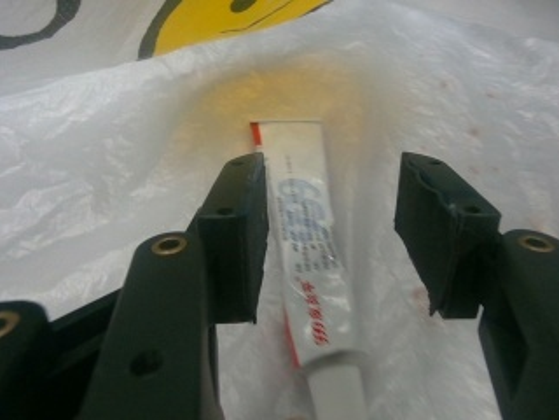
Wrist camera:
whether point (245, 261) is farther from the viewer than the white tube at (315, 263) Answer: no
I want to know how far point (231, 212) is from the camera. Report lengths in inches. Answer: 3.3 in.
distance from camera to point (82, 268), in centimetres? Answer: Depth: 13.3 cm.
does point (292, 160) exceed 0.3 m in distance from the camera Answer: no
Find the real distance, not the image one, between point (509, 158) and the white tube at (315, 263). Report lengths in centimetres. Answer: Looks like 11.8 cm.
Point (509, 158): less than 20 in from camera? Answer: yes
